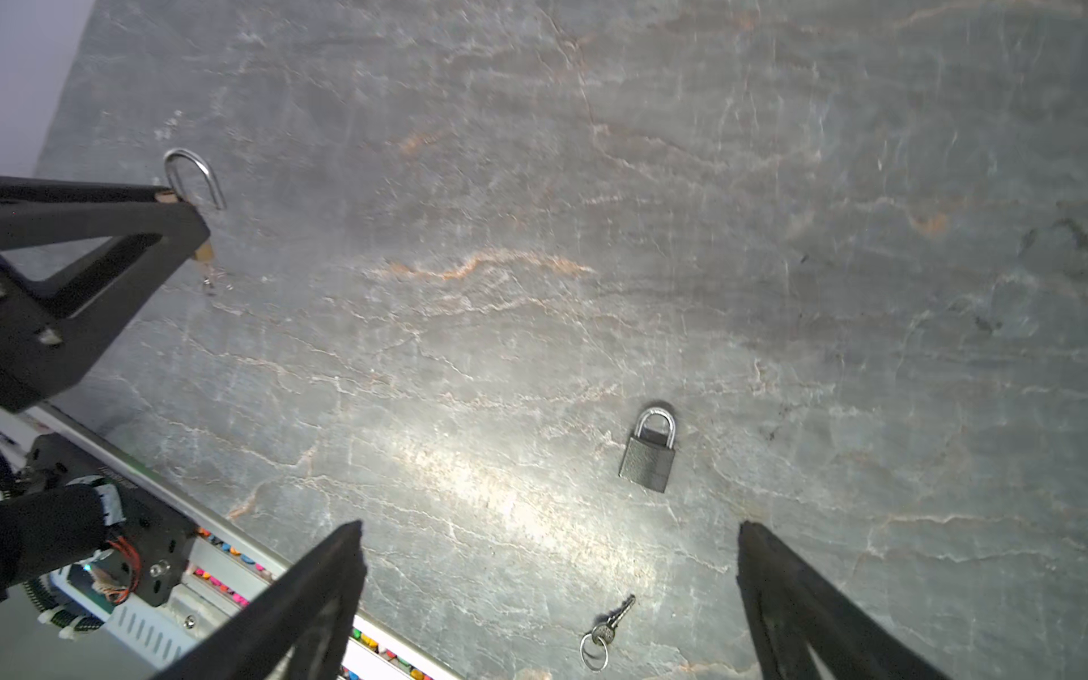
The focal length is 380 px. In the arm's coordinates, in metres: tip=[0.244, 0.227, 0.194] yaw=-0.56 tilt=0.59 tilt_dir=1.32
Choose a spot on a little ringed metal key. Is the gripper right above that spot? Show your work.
Little ringed metal key: at (607, 629)
Where the gripper would land: (597, 424)
Offset right in the picture ≈ 0.004 m
Offset up in the picture ≈ -0.132 m
Picture right, in the arm's axes = (cos(yaw), sin(yaw)) = (cos(-0.56), sin(-0.56)) = (0.847, -0.531)
Picture up, in the arm's axes = (-sin(yaw), cos(yaw)) = (0.531, 0.847)
Move = offset right × picture right + offset up × picture up = 0.004 × (0.847, -0.531) + (-0.132) × (0.531, 0.847) = (-0.067, -0.114) m
Target = tip + move = (0.244, 0.227) + (-0.067, -0.114) = (0.177, 0.113) m
Distance to move = √((-0.067)² + (-0.114)²) = 0.132 m
Lined up (within 0.02 m)? 0.132 ≥ 0.02, so no
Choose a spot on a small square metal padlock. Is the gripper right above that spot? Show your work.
Small square metal padlock: at (647, 462)
Where the gripper would land: (597, 424)
Offset right in the picture ≈ 0.034 m
Offset up in the picture ≈ -0.021 m
Picture right, in the arm's axes = (cos(yaw), sin(yaw)) = (cos(-0.56), sin(-0.56)) = (0.847, -0.531)
Picture up, in the arm's axes = (-sin(yaw), cos(yaw)) = (0.531, 0.847)
Move = offset right × picture right + offset up × picture up = 0.034 × (0.847, -0.531) + (-0.021) × (0.531, 0.847) = (0.018, -0.036) m
Target = tip + move = (0.244, 0.227) + (0.018, -0.036) = (0.262, 0.191) m
Distance to move = √(0.018² + (-0.036)²) = 0.040 m
Lined up (within 0.02 m)? 0.040 ≥ 0.02, so no
